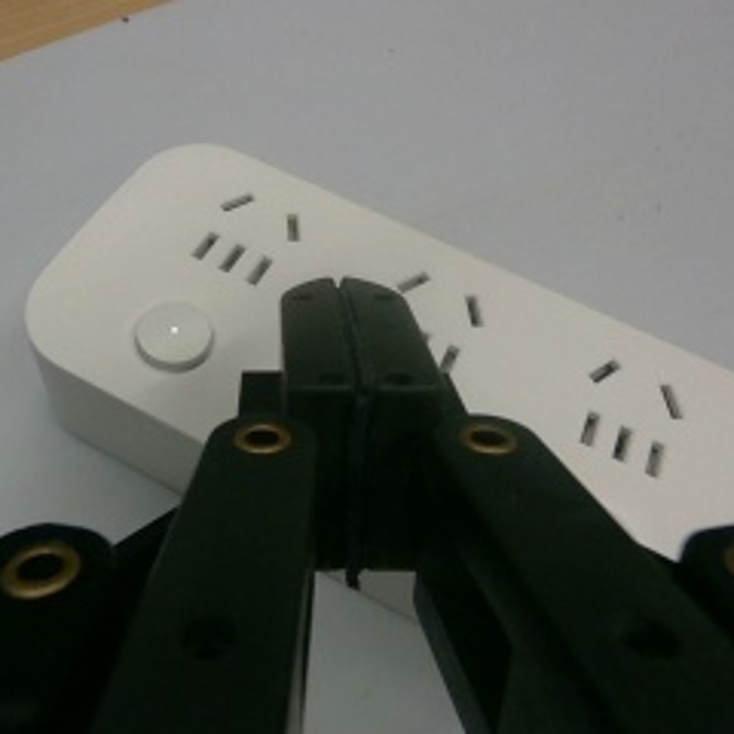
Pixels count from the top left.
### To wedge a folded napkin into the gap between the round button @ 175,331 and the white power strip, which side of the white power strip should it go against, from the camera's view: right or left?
left

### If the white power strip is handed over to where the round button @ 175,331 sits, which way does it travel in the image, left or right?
left

